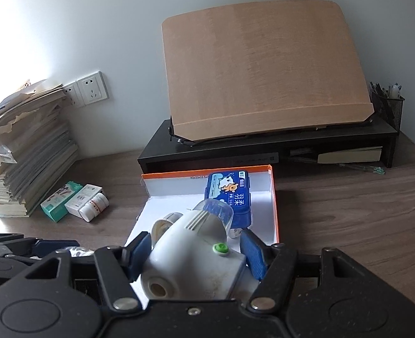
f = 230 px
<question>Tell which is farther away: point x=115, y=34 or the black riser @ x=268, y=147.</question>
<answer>point x=115, y=34</answer>
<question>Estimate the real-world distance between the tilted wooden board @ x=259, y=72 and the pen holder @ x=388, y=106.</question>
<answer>34.5 cm</answer>
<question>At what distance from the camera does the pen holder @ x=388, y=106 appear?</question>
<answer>43.1 cm</answer>
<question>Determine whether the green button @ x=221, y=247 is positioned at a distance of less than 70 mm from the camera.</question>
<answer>no</answer>
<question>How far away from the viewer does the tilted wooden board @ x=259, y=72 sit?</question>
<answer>40.2 cm</answer>
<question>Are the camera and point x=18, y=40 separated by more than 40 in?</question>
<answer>no</answer>
